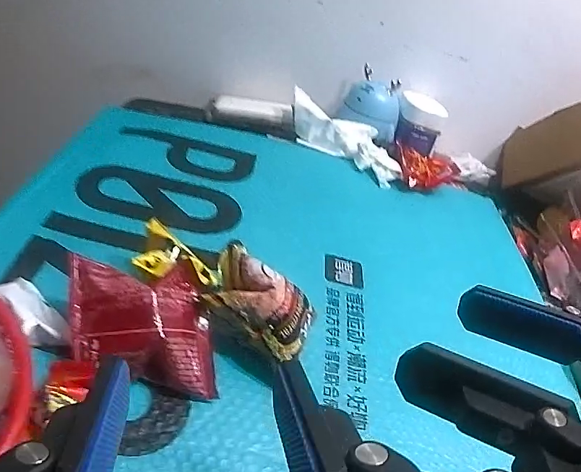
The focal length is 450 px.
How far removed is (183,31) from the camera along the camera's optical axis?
596 mm

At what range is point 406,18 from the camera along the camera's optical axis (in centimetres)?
58.0

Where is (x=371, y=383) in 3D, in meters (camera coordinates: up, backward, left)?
(-0.110, -0.322, -0.064)

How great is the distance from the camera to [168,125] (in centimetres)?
55.7

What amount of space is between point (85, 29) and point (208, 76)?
0.210 m

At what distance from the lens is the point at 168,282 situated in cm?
27.4

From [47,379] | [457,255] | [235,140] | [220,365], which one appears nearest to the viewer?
[47,379]

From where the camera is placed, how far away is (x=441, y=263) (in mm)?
472

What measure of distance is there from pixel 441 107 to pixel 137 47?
46.6 cm

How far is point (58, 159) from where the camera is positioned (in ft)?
1.430

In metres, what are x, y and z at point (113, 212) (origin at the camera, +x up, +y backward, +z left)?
(0.023, -0.394, 0.166)

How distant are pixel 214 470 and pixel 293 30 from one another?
22.40 inches

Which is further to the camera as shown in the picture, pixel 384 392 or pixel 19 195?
pixel 19 195

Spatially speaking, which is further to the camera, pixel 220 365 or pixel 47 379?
pixel 220 365

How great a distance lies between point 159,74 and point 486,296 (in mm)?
611

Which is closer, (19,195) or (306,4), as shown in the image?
(19,195)

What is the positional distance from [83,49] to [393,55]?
1.567 ft

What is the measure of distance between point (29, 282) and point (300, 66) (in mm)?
489

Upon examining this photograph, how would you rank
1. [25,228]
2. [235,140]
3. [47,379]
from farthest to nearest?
[235,140]
[25,228]
[47,379]

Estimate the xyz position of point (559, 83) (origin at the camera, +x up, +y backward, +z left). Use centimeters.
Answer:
(25.3, -61.6, -46.6)

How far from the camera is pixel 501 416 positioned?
0.097 m

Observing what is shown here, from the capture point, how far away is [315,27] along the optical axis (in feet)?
1.948

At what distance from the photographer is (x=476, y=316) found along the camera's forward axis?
164 millimetres
